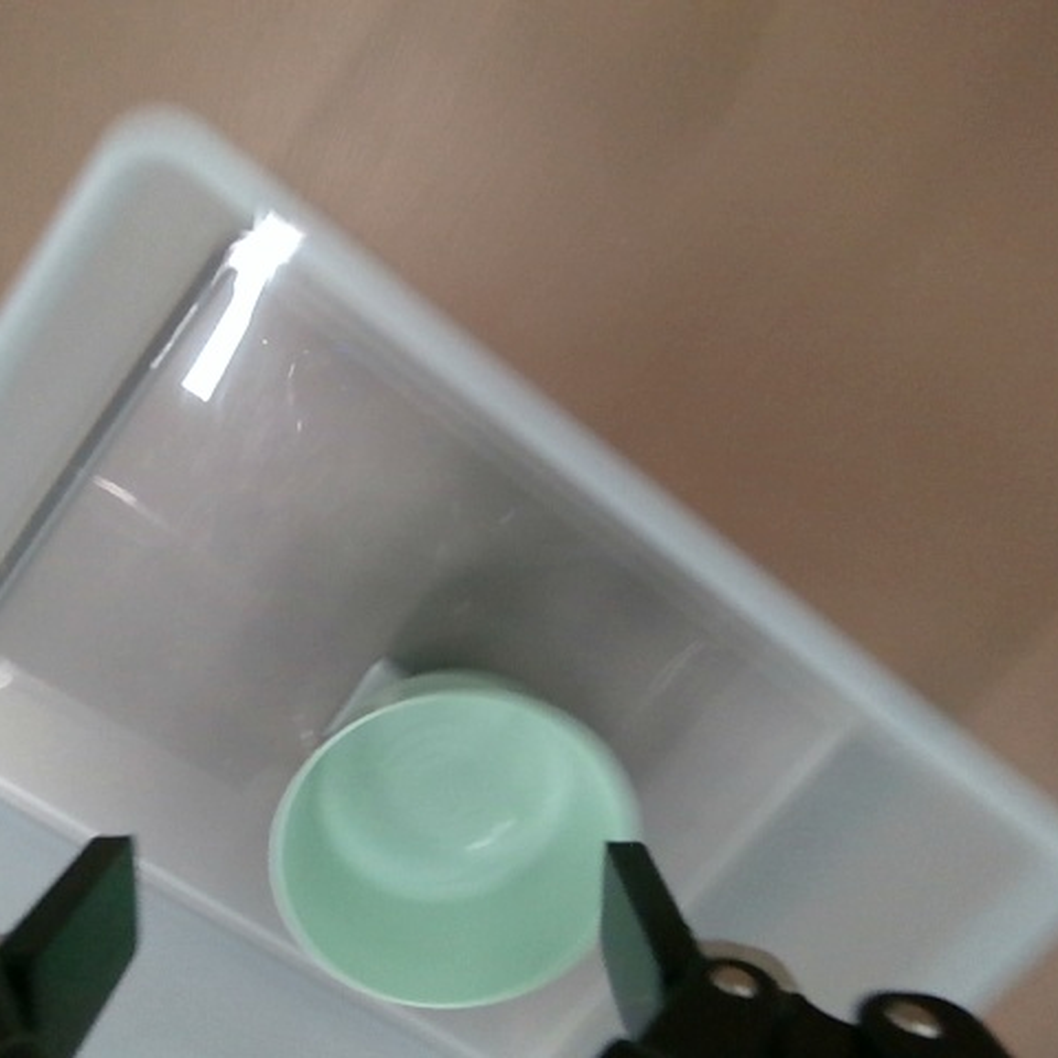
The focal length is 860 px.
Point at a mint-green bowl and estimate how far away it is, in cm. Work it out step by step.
Pixel: (450, 840)
Opposite edges: (386, 999), (514, 687)
Apparent span = √((514 − 386)² + (999 − 687)²) = 337 px
Physical span ≈ 12.0 cm
Depth = focal length × physical span / apparent span = 860 × 12.0 / 337 = 30.6 cm
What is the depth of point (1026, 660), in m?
0.332
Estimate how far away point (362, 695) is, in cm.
31.7
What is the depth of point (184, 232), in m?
0.243
